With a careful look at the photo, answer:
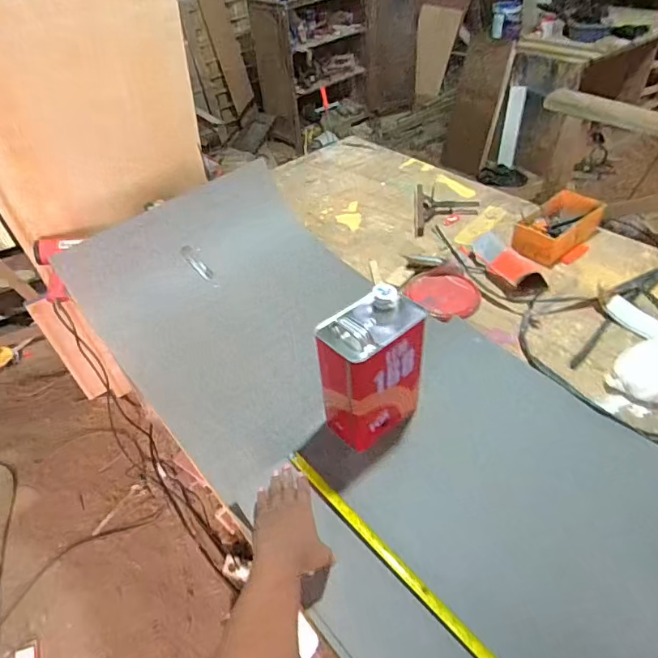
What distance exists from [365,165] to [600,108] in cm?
117.2

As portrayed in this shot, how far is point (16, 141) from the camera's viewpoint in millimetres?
1159

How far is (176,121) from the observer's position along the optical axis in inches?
52.79

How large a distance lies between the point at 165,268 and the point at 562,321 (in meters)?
0.947

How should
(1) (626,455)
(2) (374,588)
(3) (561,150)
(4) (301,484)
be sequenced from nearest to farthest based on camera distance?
(2) (374,588) < (4) (301,484) < (1) (626,455) < (3) (561,150)

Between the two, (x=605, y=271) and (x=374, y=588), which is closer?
(x=374, y=588)

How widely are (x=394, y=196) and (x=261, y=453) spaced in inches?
41.24

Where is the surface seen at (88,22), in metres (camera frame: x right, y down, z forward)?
(-0.563, -0.719, 1.101)

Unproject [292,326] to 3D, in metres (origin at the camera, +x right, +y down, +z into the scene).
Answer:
(-0.085, -0.005, 1.102)

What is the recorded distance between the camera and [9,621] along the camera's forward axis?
4.979ft

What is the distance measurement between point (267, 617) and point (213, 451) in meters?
0.471

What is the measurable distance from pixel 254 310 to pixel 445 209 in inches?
28.42

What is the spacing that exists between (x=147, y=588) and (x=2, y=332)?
1.611 meters

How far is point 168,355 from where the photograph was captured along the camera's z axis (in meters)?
1.033

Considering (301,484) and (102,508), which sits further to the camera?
(102,508)

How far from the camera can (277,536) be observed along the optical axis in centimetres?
60.6

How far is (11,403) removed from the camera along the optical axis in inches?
85.36

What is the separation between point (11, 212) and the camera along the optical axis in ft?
4.070

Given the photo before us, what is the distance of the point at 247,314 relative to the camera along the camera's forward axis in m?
1.114

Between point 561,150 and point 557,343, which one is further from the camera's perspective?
point 561,150

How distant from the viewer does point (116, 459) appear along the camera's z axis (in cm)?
186.6

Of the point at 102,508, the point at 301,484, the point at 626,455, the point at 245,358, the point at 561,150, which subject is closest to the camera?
the point at 301,484

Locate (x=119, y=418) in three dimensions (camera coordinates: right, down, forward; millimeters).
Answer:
(-869, 372, 1950)
